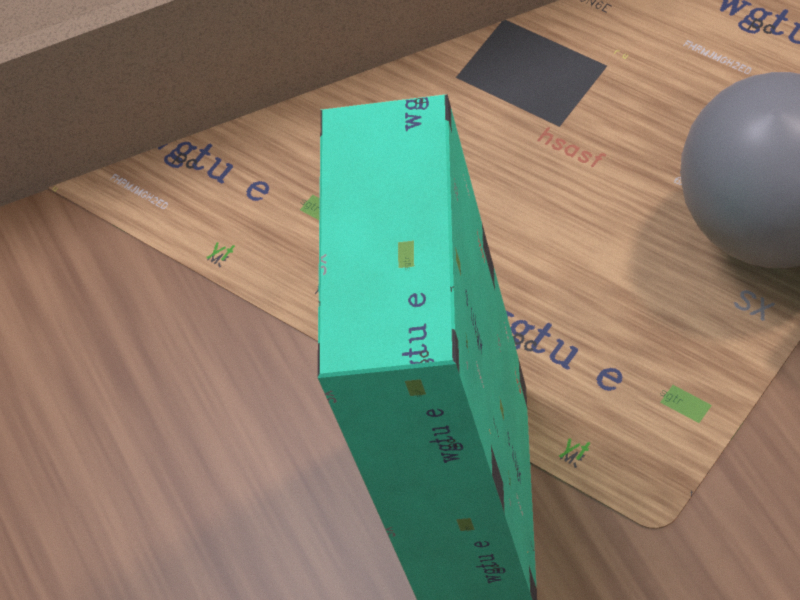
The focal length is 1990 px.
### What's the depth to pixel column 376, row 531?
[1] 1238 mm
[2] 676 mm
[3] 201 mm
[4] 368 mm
2

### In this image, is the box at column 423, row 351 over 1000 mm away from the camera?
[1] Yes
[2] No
2

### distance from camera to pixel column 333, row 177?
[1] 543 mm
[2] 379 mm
1

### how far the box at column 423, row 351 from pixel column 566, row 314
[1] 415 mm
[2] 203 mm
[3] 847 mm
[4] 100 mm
2

